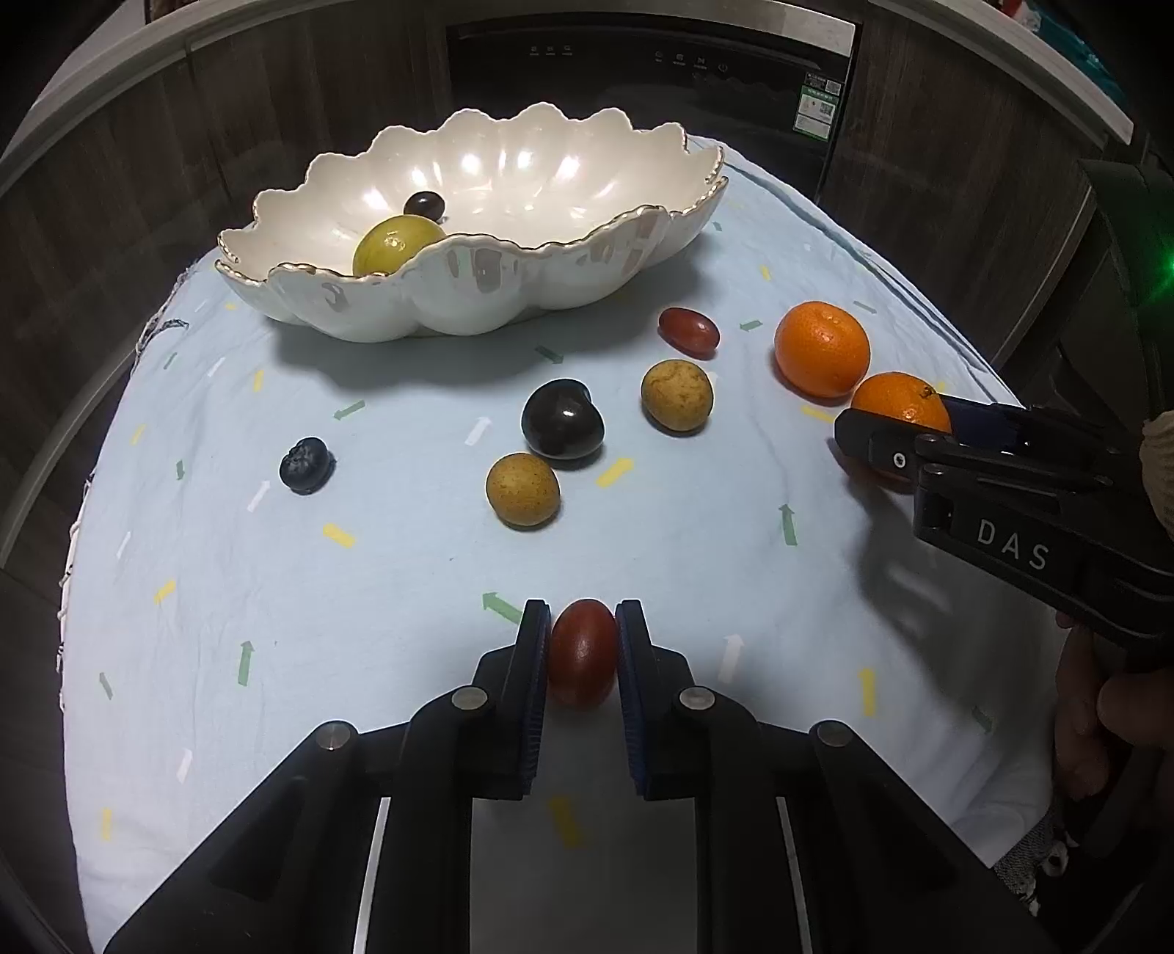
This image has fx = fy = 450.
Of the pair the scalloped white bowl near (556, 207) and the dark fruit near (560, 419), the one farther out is the scalloped white bowl.
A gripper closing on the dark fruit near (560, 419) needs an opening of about 1.0 inches.
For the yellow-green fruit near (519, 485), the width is 0.8 inches.
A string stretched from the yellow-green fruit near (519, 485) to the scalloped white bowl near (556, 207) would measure 9.2 inches.
